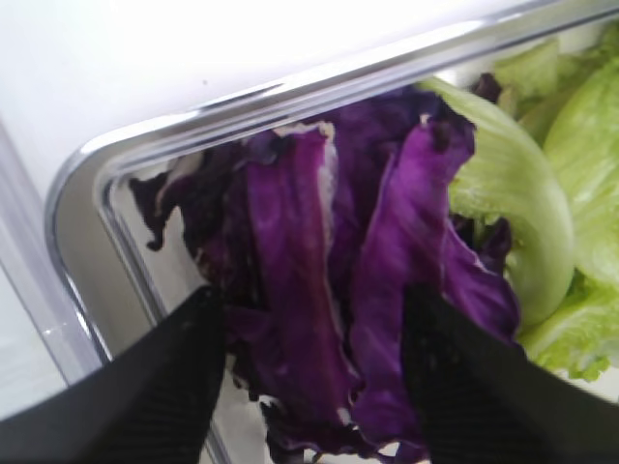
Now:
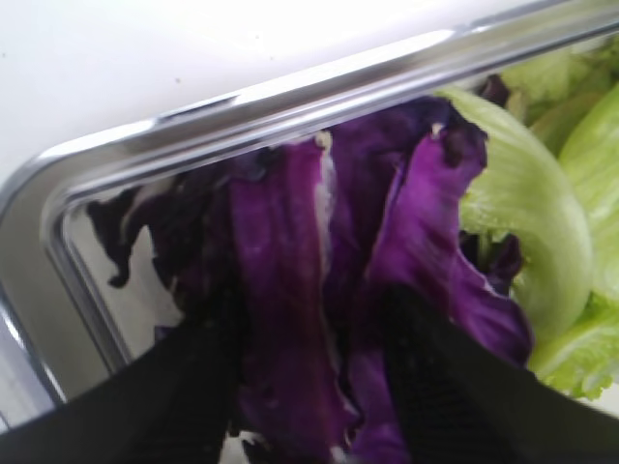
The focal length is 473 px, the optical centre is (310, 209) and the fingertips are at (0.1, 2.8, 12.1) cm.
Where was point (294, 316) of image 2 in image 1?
[301, 285]
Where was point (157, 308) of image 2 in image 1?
[186, 274]
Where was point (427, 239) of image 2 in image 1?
[419, 217]
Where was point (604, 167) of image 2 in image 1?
[584, 154]
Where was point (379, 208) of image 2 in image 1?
[376, 189]
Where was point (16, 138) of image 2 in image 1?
[69, 130]
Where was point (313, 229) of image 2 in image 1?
[317, 206]
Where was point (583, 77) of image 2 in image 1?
[571, 75]
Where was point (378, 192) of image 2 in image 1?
[376, 176]
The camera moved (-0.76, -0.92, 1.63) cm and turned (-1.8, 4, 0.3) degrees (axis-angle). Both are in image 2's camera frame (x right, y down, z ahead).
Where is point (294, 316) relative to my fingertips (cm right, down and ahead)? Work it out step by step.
In image 1: (301, 285)
Lens distortion: small
Corrected for the turn = (301, 285) rotated by (1.8, -4, -0.3) degrees = (268, 270)
Parallax in y = 270 - 316 = -46 px
Pixels from centre = 270 - 209 = 61 px
Depth = (focal length × move down - pixels from centre × move ahead) / parallax = (473 × (-0.92) - 61 × 1.63) / (-46) = (-435.16 - 99.43) / (-46) = -534.59 / (-46) = 11.6 cm
Right of the camera = (x - centre x) × depth / focal length = (294 - 310) × 11.6 / 473 = -0.4 cm
Down from the camera = (y - centre y) × depth / focal length = (316 - 209) × 11.6 / 473 = 2.6 cm
Offset = (right, down, depth) - fingertips = (-0.4, 2.6, 11.6) - (0.1, 2.8, 12.1) = (-0.5, -0.2, -0.5) cm
Would closing now pinch that exact spot? yes
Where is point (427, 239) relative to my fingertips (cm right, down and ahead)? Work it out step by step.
In image 1: (419, 217)
Lens distortion: small
Corrected for the turn = (419, 217) rotated by (1.8, -4, -0.3) degrees = (385, 202)
Parallax in x = 385 - 427 = -42 px
Pixels from centre = 385 - 310 = 75 px
Depth = (focal length × move right - pixels from centre × move ahead) / parallax = (473 × (-0.76) - 75 × 1.63) / (-42) = (-359.48 - 122.25) / (-42) = -481.73 / (-42) = 11.5 cm
Right of the camera = (x - centre x) × depth / focal length = (427 - 310) × 11.5 / 473 = 2.8 cm
Down from the camera = (y - centre y) × depth / focal length = (239 - 209) × 11.5 / 473 = 0.7 cm
Offset = (right, down, depth) - fingertips = (2.8, 0.7, 11.5) - (0.1, 2.8, 12.1) = (2.7, -2.1, -0.6) cm
Would closing now pinch that exact spot? no
